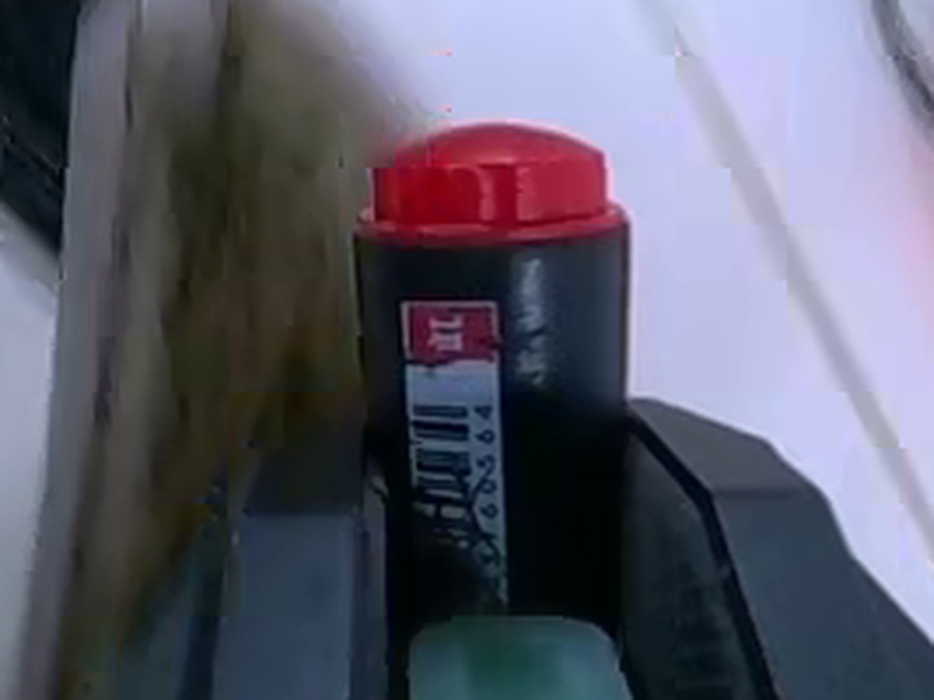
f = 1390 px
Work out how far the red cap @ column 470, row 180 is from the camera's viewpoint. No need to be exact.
~3 in.

